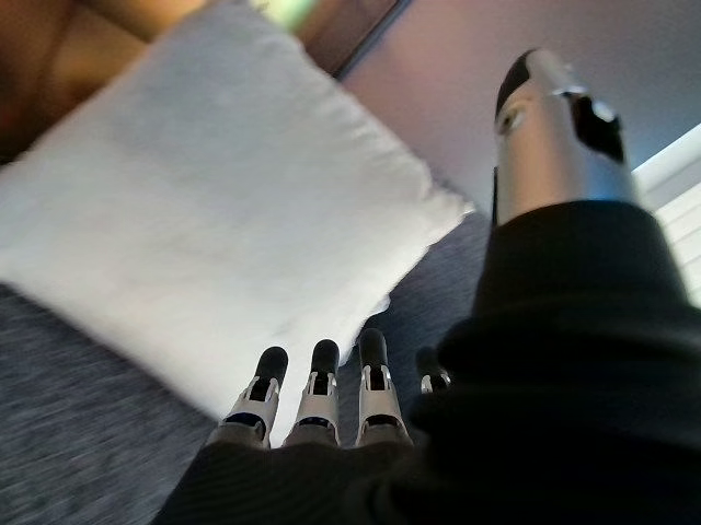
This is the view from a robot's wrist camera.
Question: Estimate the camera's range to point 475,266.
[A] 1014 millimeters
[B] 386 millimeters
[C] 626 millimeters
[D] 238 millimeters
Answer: [C] 626 millimeters

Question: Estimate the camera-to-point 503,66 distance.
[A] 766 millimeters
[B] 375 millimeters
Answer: [A] 766 millimeters

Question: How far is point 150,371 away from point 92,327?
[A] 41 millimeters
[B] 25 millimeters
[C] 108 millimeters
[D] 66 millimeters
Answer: [D] 66 millimeters

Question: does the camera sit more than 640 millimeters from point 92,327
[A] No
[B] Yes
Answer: [A] No

